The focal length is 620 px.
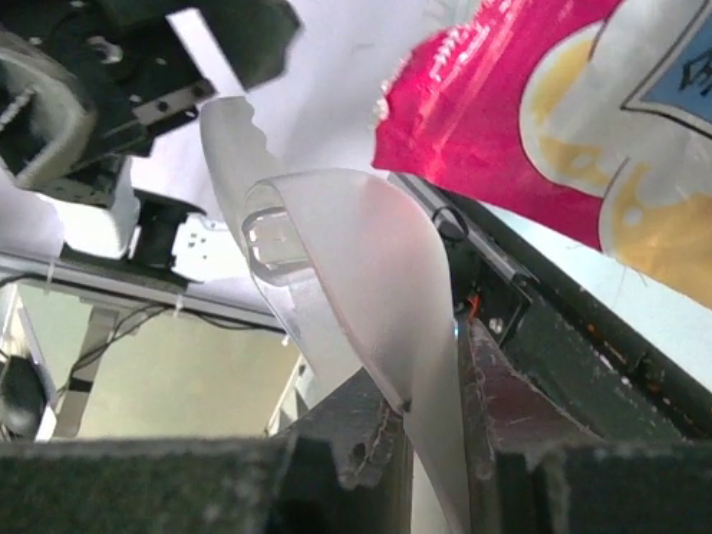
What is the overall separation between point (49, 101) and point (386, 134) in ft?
0.52

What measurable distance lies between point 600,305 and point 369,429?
1.464 feet

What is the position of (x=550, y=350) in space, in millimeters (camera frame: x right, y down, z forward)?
(165, 71, 508)

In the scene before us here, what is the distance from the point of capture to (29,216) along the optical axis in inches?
32.07

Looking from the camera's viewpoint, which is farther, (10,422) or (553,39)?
(10,422)

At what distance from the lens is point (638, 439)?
404mm

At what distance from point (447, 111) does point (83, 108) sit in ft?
0.49

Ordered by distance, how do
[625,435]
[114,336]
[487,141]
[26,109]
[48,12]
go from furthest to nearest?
[114,336]
[625,435]
[48,12]
[26,109]
[487,141]

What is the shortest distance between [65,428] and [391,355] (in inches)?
36.01

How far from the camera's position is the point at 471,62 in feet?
0.45

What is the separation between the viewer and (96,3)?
0.33 metres

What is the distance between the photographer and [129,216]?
0.57m

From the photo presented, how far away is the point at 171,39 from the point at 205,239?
1.027 feet

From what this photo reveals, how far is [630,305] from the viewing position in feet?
1.47

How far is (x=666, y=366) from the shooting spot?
0.41m

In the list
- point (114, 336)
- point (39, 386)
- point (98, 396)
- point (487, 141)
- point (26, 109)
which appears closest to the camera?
point (487, 141)

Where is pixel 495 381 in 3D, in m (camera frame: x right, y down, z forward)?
(0.023, 0.018, 0.098)

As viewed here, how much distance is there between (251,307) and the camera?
0.91 meters

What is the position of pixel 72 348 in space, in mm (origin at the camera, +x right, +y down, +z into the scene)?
(-366, 106, 866)

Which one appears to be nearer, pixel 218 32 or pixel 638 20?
pixel 638 20

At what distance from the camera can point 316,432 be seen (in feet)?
0.26
